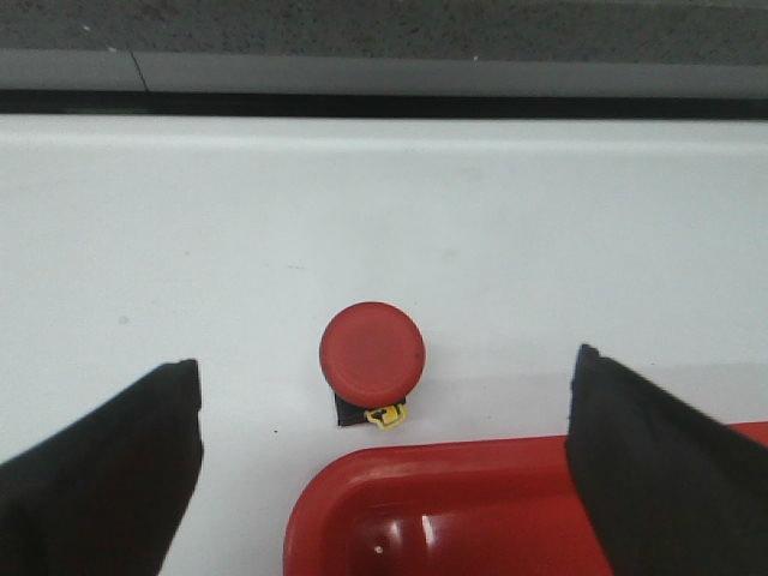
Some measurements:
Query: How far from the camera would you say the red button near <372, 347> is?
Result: approximately 0.212m
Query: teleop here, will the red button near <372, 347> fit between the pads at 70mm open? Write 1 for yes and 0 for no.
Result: 1
